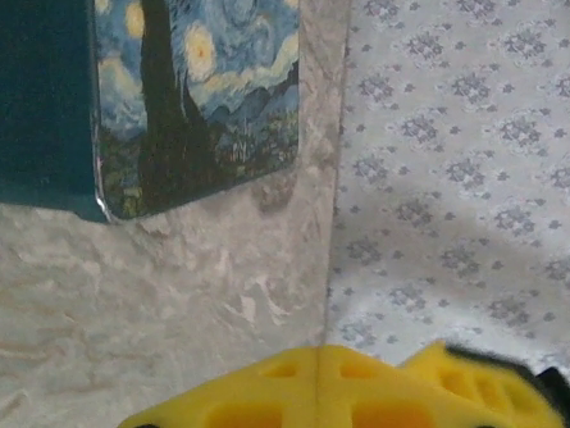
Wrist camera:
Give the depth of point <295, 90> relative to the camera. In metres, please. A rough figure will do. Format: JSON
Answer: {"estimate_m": 0.30}
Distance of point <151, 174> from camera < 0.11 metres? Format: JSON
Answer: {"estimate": false}
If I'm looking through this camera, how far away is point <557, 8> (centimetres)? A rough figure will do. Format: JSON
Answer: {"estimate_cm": 61}
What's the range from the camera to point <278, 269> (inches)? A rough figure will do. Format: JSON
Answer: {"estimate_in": 20}
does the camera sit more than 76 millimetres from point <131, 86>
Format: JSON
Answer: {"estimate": true}
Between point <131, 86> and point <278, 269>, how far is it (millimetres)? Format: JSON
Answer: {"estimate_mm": 350}
